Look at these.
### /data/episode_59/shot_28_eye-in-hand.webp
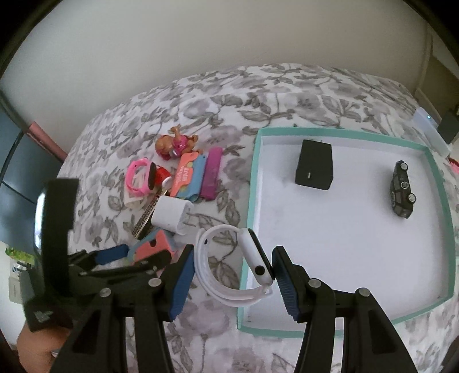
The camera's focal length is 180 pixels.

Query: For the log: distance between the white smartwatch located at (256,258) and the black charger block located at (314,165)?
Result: I'd say 5.1 inches.
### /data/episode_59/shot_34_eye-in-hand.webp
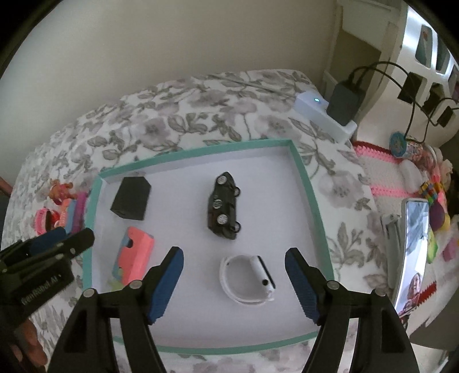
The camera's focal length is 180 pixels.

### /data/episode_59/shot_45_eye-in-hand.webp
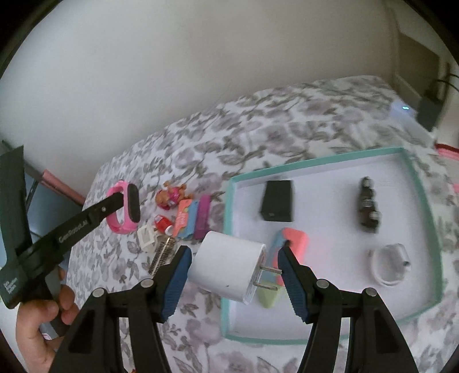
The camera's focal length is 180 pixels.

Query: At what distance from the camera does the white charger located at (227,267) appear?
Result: 4.0 inches.
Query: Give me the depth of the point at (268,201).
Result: Depth: 9.0 inches.
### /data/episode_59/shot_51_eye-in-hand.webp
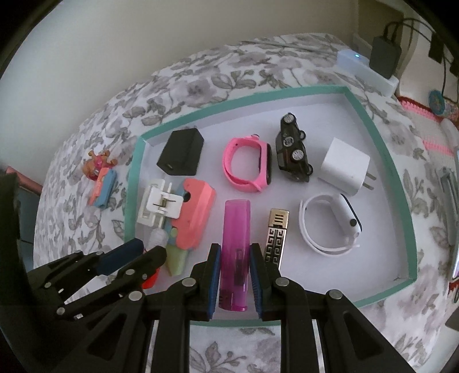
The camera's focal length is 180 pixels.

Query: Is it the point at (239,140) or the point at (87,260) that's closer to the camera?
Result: The point at (87,260), by the look of it.
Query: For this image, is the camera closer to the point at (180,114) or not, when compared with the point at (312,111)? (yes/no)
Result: No.
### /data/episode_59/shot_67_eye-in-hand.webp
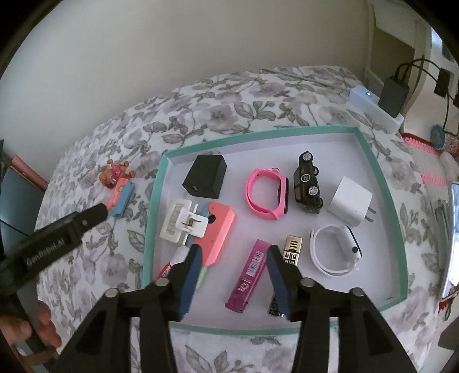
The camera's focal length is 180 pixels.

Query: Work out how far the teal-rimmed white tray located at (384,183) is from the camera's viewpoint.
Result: Approximately 5.9 inches.
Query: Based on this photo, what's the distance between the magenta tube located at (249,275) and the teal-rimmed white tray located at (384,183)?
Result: approx 7.4 inches
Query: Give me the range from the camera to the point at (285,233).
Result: 7.2 inches, roughly.
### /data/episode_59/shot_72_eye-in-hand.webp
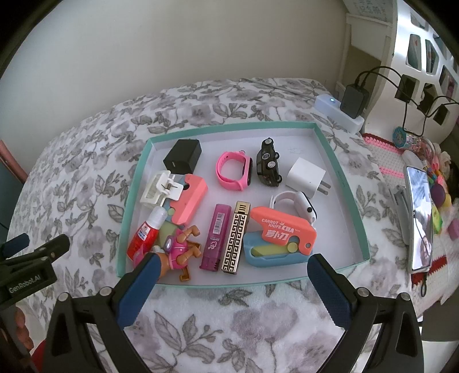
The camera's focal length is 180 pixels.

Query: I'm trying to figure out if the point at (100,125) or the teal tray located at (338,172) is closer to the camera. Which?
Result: I'd say the teal tray located at (338,172).
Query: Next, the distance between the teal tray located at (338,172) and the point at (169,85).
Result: About 21.6 inches.
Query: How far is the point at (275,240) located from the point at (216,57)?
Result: 20.9 inches or so.
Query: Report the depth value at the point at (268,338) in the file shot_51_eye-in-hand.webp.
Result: Depth: 5.1 inches.
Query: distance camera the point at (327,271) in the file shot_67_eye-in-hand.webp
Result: 5.6 inches or so.
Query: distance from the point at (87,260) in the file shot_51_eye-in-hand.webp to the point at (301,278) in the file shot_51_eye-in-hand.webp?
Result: Best guess: 7.5 inches.
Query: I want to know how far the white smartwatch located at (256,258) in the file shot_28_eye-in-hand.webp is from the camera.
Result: About 3.7 inches.
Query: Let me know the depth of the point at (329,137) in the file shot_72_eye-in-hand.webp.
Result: Somewhere near 10.9 inches.
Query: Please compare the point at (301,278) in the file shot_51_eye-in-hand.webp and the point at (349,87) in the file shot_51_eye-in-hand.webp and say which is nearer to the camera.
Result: The point at (301,278) in the file shot_51_eye-in-hand.webp is closer to the camera.
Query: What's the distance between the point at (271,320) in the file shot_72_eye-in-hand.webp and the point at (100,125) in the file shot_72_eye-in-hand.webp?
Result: Estimated: 25.3 inches.
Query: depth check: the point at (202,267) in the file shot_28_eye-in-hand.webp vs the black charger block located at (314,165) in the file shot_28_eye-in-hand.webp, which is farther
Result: The farther one is the black charger block located at (314,165) in the file shot_28_eye-in-hand.webp.
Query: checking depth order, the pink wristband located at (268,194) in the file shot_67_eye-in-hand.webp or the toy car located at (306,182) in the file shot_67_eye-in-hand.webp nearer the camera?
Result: The toy car is nearer the lens.
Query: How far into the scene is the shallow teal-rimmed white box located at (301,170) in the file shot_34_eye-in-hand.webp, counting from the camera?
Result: The camera is 7.8 inches from the shallow teal-rimmed white box located at (301,170) in the file shot_34_eye-in-hand.webp.
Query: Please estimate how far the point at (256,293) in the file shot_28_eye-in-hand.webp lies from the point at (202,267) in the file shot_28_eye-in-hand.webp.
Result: 1.5 inches
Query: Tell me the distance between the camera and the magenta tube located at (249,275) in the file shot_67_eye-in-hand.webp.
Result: 6.5 inches.
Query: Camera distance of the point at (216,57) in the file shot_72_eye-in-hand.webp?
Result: It's about 15.6 inches away.
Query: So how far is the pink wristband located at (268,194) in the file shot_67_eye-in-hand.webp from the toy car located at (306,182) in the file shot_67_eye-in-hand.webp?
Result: It's about 2.1 inches.
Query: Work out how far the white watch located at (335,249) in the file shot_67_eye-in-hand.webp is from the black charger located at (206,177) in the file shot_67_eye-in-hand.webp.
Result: The distance is about 6.7 inches.
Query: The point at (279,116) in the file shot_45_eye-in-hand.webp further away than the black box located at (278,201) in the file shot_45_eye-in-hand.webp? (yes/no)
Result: Yes.
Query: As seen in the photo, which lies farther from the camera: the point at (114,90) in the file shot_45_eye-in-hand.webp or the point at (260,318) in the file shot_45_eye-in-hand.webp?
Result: the point at (114,90) in the file shot_45_eye-in-hand.webp
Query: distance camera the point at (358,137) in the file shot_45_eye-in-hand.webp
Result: It's roughly 9.2 inches from the lens.
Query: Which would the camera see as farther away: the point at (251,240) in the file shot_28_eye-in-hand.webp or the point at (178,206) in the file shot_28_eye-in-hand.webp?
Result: I think the point at (178,206) in the file shot_28_eye-in-hand.webp.
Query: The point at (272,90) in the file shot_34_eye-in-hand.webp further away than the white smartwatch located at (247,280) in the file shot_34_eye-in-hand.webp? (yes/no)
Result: Yes.
